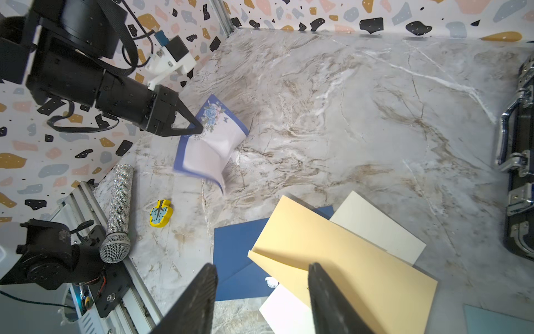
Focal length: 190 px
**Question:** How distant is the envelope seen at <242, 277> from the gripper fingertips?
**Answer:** approx. 23.9 centimetres

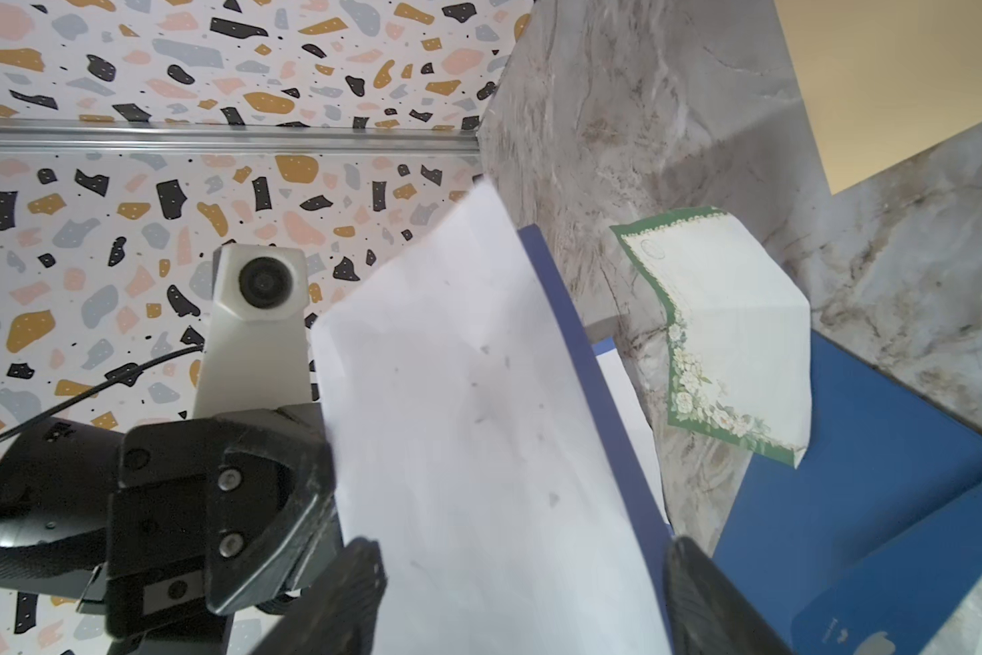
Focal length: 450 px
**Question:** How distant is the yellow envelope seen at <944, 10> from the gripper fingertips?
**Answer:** approx. 25.4 centimetres

